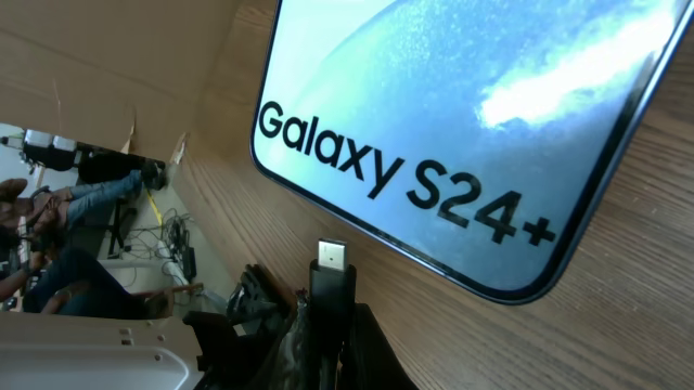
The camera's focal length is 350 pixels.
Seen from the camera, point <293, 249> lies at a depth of 49 centimetres.
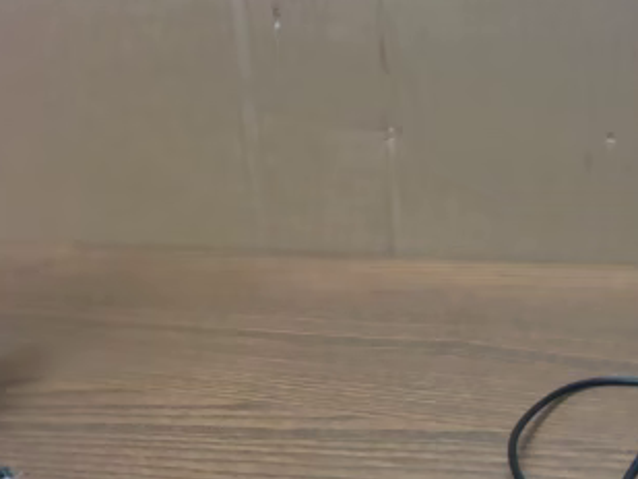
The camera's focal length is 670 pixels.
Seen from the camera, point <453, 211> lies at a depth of 62 centimetres.
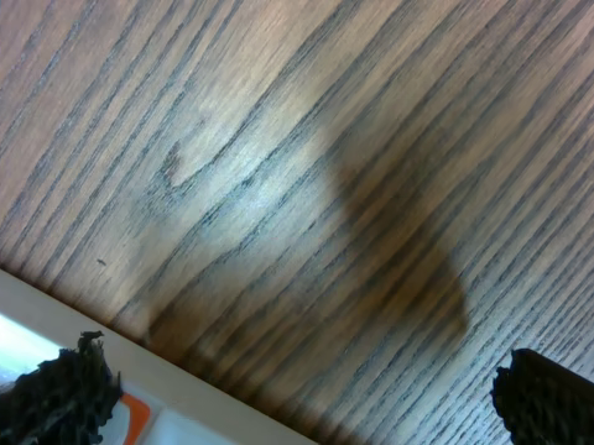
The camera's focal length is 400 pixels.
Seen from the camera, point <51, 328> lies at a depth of 11 centimetres.
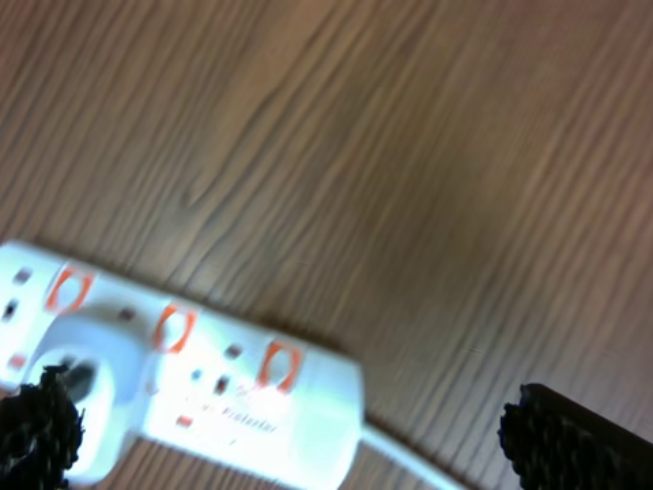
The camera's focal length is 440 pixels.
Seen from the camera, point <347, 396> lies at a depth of 21 centimetres.
